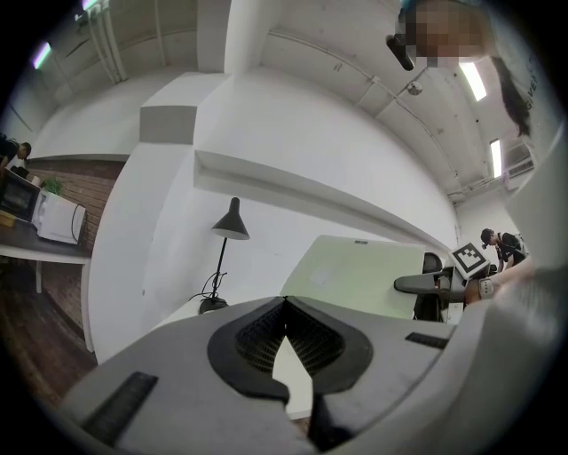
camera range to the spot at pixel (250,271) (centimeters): 70.4
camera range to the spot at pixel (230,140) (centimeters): 67.7
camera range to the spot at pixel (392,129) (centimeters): 150.5
